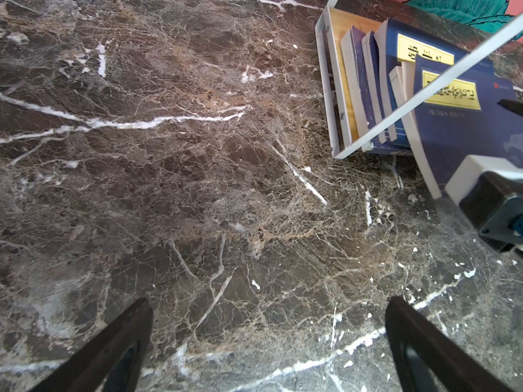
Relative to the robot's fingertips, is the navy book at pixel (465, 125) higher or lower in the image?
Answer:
higher
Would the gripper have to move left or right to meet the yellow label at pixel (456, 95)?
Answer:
right
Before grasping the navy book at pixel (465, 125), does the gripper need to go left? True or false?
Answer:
false
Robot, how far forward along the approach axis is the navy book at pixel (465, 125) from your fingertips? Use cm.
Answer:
18.2 cm
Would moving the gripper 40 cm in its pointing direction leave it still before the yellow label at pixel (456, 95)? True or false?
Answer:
false
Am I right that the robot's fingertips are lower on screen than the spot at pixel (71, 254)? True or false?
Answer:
true
